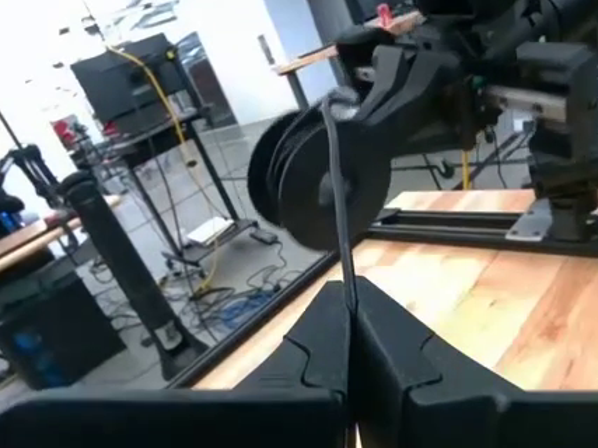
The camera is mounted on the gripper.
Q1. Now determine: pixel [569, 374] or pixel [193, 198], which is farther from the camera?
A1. Pixel [193, 198]

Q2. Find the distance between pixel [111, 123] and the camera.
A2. 2.66 metres

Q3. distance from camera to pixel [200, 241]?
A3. 3.13 metres

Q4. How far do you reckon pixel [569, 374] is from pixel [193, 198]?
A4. 3.53 metres

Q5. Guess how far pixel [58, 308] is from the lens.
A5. 2.40 metres

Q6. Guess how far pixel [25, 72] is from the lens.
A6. 4.30 metres

